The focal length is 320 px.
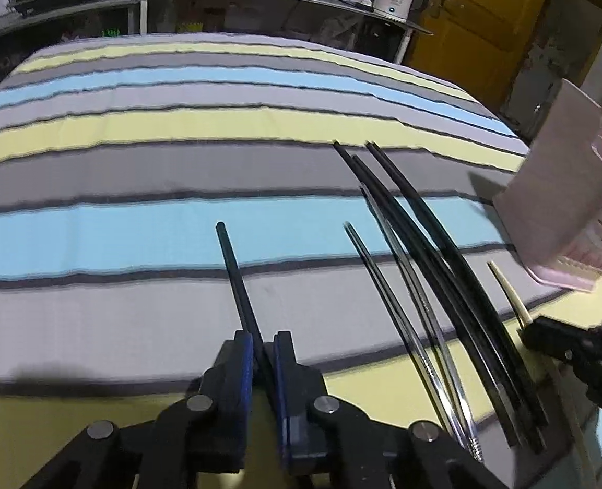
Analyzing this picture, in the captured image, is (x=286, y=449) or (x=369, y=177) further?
(x=369, y=177)

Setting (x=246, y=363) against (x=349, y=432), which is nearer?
(x=349, y=432)

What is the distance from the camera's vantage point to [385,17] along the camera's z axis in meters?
0.963

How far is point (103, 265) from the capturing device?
12.9cm

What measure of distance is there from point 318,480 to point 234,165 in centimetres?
17.6

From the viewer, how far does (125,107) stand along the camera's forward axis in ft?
0.699

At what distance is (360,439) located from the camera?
0.215ft

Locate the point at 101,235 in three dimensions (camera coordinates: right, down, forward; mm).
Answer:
(-99, -6, 138)

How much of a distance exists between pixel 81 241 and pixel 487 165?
1.226ft

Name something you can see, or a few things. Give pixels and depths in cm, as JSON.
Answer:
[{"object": "black chopstick", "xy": [236, 274], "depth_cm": 14.6}]

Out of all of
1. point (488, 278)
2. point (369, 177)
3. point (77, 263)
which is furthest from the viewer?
point (369, 177)

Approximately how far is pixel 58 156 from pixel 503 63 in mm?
2103

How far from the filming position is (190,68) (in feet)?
0.929

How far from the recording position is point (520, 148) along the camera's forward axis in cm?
41.1

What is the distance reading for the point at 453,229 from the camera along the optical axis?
21.0 cm

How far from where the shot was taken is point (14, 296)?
0.341ft

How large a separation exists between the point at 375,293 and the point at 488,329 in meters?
0.077

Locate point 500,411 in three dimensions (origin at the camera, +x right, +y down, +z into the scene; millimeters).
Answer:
(110, 86, 131)
